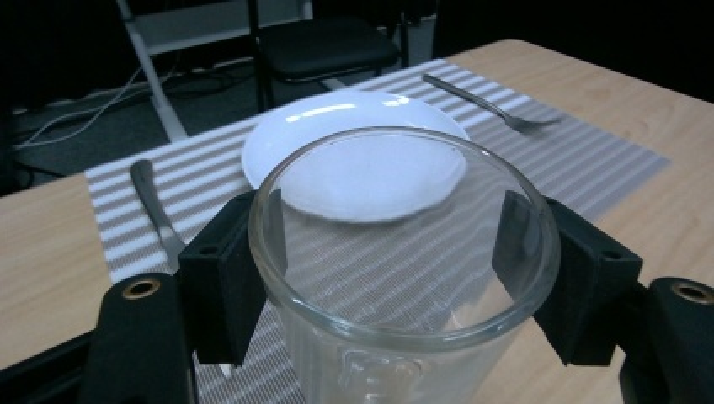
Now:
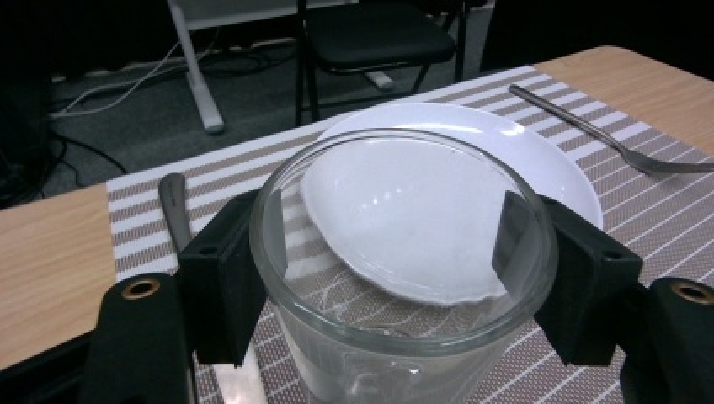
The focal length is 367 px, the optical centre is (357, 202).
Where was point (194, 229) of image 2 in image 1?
[161, 198]
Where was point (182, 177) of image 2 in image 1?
[149, 163]
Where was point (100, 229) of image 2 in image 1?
[83, 205]
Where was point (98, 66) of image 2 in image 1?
[60, 96]
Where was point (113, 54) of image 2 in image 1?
[75, 83]
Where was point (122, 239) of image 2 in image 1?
[102, 210]
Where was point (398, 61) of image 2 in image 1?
[348, 68]
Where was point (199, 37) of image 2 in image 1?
[161, 62]
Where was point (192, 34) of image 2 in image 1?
[154, 59]
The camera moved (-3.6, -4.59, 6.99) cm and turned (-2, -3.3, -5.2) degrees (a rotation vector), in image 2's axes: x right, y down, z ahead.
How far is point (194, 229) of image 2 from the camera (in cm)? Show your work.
In image 1: (161, 198)
Lens distortion: small
Without the rotation = (161, 198) rotated by (2, 3.3, 5.2) degrees = (189, 169)
Parallax in y = 169 - 229 = -60 px
Pixels from centre = 169 - 202 = -33 px
Depth = (focal length · move down - pixels from centre · move ahead) / parallax = (367 · (-4.59) - (-33) · 6.99) / (-60) = (-1684.53 - (-230.67)) / (-60) = -1453.86 / (-60) = 24.2 cm
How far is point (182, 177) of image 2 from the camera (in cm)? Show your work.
In image 1: (149, 163)
Lens distortion: small
Without the rotation = (149, 163) rotated by (2, 3.3, 5.2) degrees = (180, 134)
Parallax in y = 134 - 177 = -43 px
Pixels from centre = 134 - 202 = -68 px
Depth = (focal length · move down - pixels from centre · move ahead) / parallax = (367 · (-4.59) - (-68) · 6.99) / (-43) = (-1684.53 - (-475.32)) / (-43) = -1209.21 / (-43) = 28.1 cm
